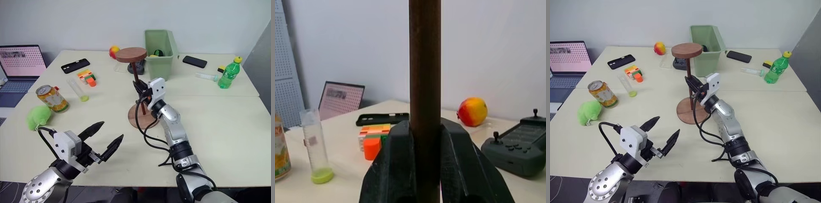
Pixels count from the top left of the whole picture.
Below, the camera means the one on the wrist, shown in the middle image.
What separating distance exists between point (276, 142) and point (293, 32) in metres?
1.035

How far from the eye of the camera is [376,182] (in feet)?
0.204

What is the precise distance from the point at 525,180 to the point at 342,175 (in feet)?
0.925

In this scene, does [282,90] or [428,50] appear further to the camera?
[282,90]

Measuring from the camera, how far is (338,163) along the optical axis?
16.31 inches

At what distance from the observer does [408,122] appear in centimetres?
9.1

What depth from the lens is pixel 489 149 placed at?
1.212 feet

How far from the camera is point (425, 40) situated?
0.079 metres

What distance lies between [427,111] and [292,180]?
37.1 cm

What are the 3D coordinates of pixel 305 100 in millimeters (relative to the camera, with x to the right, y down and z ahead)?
(-625, -7, 1317)

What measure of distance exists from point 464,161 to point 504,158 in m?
0.313

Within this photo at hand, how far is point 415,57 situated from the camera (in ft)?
0.268

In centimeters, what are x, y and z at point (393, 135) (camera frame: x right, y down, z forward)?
(-0.6, 1.2, 7.6)

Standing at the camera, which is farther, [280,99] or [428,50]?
[280,99]

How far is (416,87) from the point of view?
83 millimetres

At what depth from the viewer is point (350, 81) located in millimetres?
971

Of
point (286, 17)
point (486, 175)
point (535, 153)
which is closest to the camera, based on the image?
point (486, 175)

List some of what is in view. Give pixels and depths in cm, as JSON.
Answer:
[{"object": "rod", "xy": [424, 55], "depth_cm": 8.0}]
